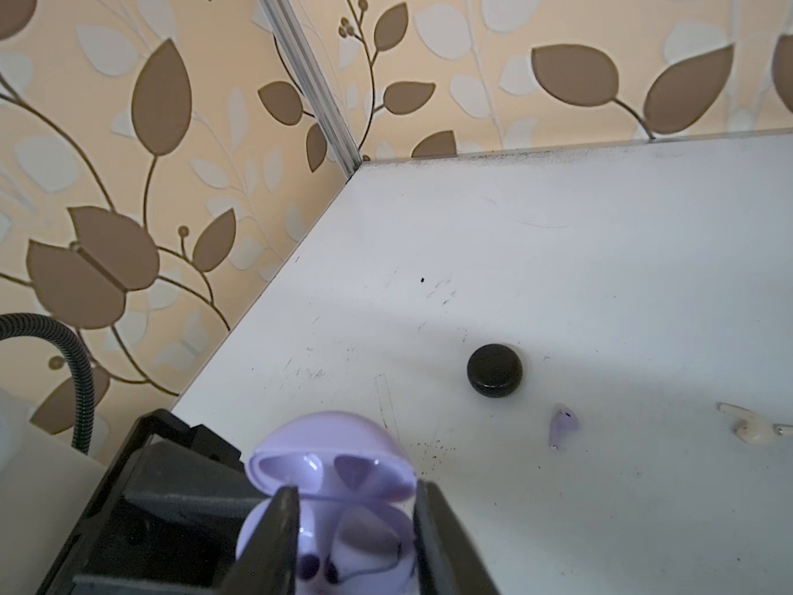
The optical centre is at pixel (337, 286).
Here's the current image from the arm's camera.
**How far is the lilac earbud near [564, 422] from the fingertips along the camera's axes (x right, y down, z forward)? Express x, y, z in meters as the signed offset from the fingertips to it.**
(0.172, 0.057, 0.228)

